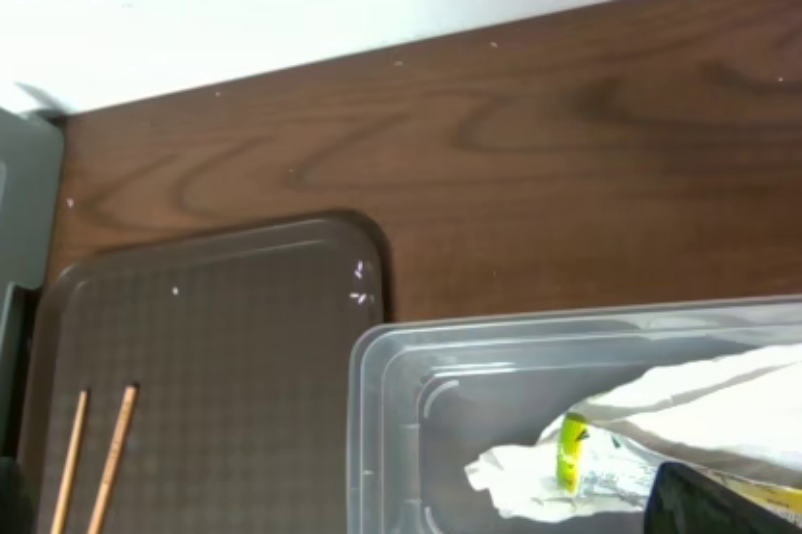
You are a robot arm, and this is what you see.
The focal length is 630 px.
Prompt: Looking at this frame, should the TCP go left to align with the chopstick at column 132, row 392?
Response: Yep

Prompt: Estimate how much forward motion is left before the fingertips draw even with the chopstick at column 132, row 392. (in cm) No need to be exact. Just the number.
Response: 33

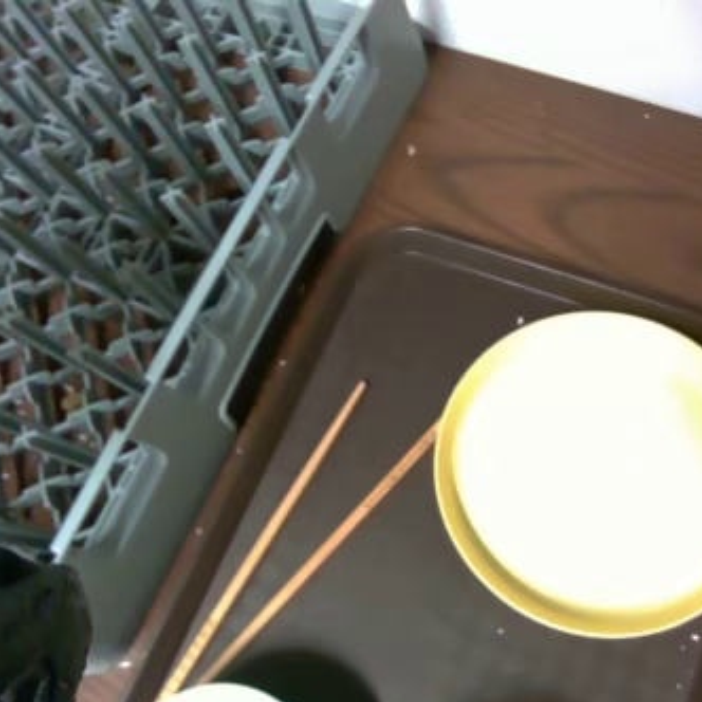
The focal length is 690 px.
Prompt: Looking at this frame, should the TCP go left to align with the yellow plate at column 603, row 455?
Response: Nope

Prompt: Estimate how much forward motion is left before the fingertips draw even with the yellow plate at column 603, row 455. (in cm) No need to be exact. Just the number.
Response: 28

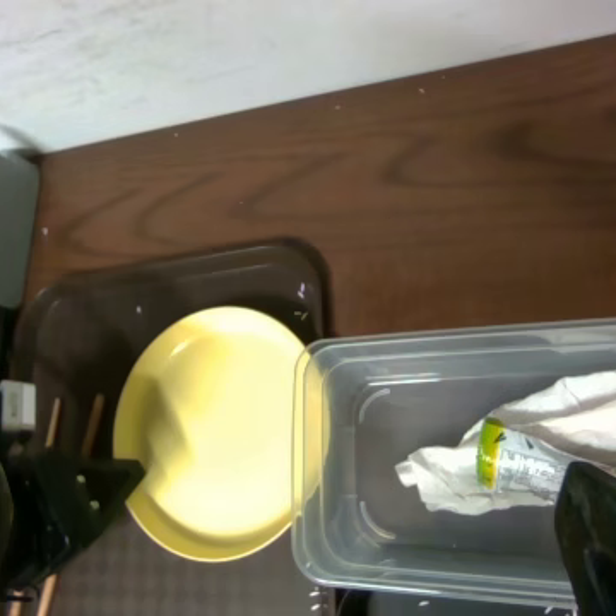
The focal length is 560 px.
Prompt: Looking at this frame, should the TCP go left to align with the round yellow plate at column 202, row 425?
Response: Yep

Prompt: Estimate how much forward motion is left before the fingertips draw even with the round yellow plate at column 202, row 425. (in cm) No need to be exact. Just the number.
Response: 29

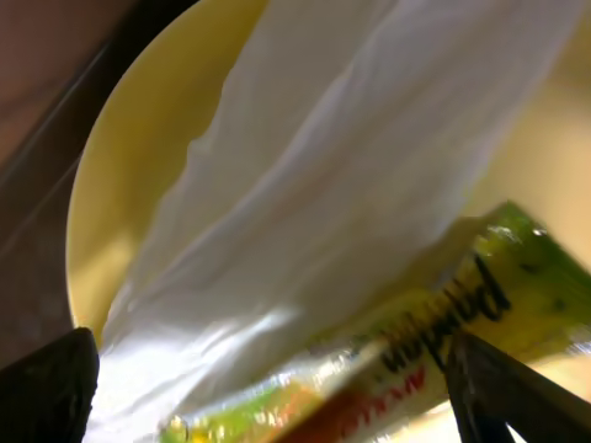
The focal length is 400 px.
Prompt: Looking at this frame, should the TCP go left to align with the yellow plate at column 575, row 167?
Response: Nope

Prompt: Estimate how much forward motion is left before the fingertips draw even with the yellow plate at column 575, row 167. (in cm) No need to be exact. Just the number.
Response: 3

